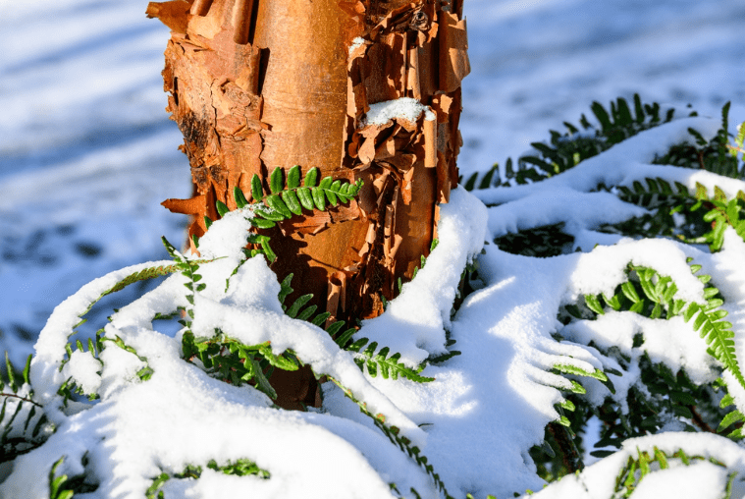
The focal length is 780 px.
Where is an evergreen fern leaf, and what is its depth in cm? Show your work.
Position in the image: (384, 362)
Edge pixels: (348, 346), (433, 380)
Apparent span = sqrt((433 - 348)^2 + (380 - 346)^2) = 92 px
Actual span: about 6.5 cm
Distance from the camera = focal length * actual span / apparent span = 780 * 6.5 / 92 = 55.1 cm
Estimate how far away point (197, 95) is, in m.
0.61
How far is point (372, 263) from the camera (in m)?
0.63
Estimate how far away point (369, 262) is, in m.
0.63
